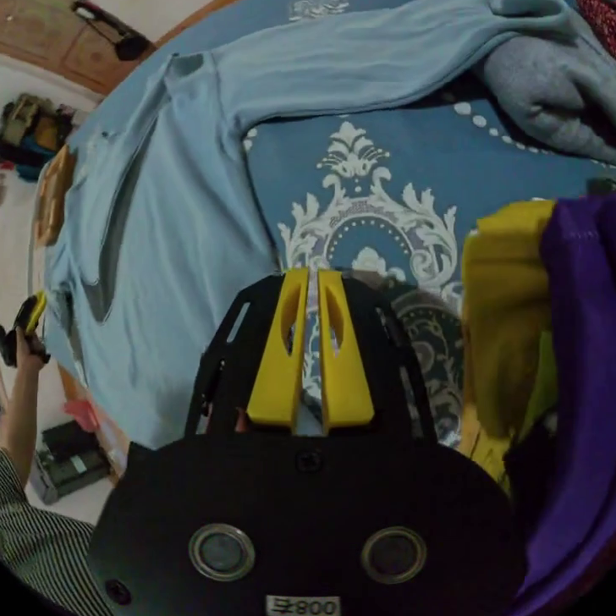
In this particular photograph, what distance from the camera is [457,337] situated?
175 millimetres

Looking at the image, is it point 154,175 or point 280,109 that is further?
point 154,175

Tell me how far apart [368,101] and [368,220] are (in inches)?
4.96

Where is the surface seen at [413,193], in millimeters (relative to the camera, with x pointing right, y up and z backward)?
(90, 95, -173)

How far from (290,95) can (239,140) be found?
0.258ft

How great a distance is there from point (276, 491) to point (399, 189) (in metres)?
0.211

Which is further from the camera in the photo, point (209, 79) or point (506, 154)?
point (209, 79)

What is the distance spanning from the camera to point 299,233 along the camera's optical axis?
8.32 inches

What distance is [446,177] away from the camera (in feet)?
0.529

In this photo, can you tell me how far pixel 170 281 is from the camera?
278 millimetres

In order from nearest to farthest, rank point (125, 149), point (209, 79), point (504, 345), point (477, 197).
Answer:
1. point (504, 345)
2. point (477, 197)
3. point (209, 79)
4. point (125, 149)

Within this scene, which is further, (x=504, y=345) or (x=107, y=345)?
(x=107, y=345)

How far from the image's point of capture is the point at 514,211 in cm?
10.9

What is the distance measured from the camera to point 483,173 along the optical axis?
0.149 meters

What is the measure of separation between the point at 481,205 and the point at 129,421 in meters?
0.619

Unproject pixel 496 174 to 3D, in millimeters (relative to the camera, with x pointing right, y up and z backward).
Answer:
(165, 110, -145)

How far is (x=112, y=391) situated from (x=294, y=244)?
485mm

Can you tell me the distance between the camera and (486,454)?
131 millimetres

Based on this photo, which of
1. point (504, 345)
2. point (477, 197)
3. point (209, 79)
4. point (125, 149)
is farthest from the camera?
point (125, 149)

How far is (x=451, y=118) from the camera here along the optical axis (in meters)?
0.149

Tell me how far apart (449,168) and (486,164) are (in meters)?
0.037

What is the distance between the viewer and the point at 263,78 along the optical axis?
20.3 centimetres

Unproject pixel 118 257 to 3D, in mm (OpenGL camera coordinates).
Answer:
(-337, 79, -333)
